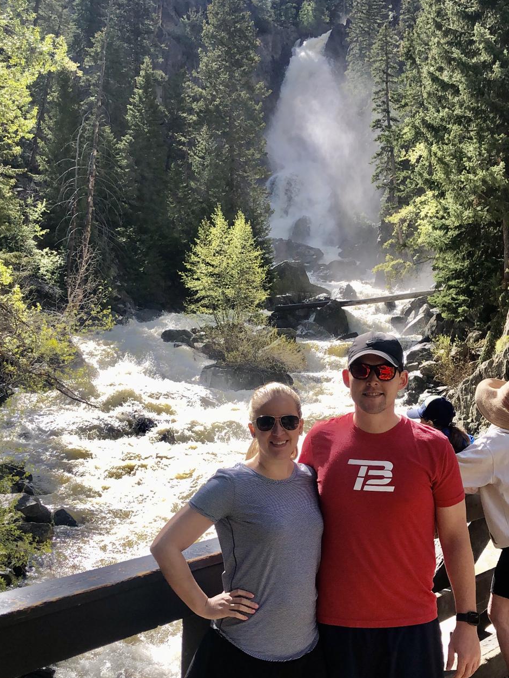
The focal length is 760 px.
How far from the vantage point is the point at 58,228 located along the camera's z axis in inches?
1389

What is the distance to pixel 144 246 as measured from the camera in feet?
126

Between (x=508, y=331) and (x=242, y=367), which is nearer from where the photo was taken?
(x=508, y=331)

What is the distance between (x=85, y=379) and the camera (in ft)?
77.3

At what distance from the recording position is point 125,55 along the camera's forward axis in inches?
1980

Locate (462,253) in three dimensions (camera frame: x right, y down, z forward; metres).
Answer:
(6.23, -2.54, 22.70)

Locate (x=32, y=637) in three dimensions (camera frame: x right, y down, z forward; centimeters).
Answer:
(-51, 69, 171)

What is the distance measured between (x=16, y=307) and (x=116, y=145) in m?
28.7

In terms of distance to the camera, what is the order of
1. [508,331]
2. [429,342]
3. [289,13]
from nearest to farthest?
1. [508,331]
2. [429,342]
3. [289,13]

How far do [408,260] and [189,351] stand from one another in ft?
59.4

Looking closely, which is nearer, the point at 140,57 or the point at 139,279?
the point at 139,279

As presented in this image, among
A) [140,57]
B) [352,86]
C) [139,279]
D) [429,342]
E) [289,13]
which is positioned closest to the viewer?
[429,342]

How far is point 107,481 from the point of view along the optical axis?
56.3ft

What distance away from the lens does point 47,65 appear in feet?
46.1

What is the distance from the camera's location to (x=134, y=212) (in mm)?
39736

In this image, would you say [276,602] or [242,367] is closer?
[276,602]

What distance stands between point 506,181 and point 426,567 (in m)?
20.5

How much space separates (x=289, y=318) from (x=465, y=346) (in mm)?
13549

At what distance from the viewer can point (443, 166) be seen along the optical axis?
74.5 feet

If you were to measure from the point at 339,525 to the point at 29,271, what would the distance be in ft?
56.0

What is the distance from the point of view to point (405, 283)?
42795 mm

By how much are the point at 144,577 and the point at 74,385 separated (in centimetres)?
2133

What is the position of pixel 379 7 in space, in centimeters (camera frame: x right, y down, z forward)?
(959, -2512, 5924)
